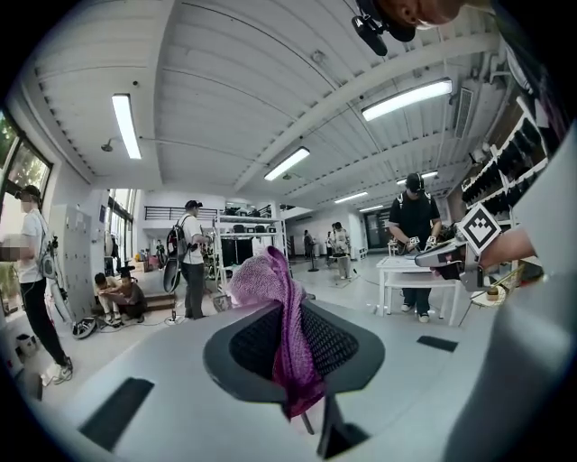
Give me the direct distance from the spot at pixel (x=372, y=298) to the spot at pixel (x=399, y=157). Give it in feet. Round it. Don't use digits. eleven feet
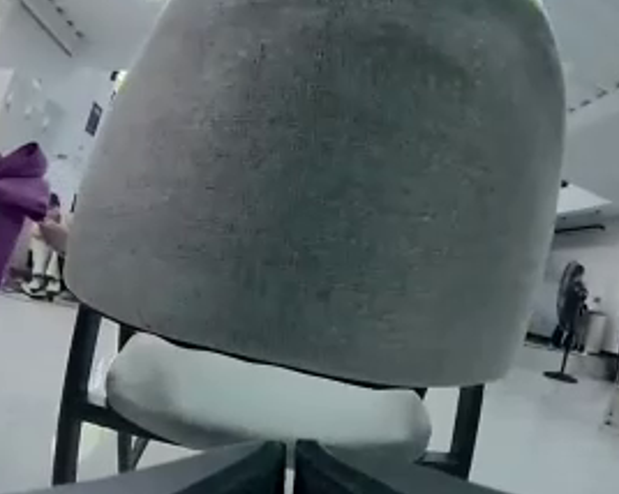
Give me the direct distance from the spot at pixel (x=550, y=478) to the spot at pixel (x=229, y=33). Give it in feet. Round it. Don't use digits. six feet
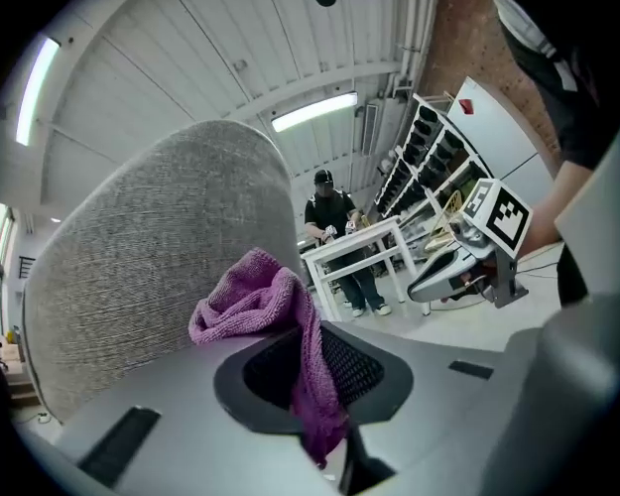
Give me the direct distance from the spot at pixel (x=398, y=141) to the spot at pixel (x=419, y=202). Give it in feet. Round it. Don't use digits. five feet
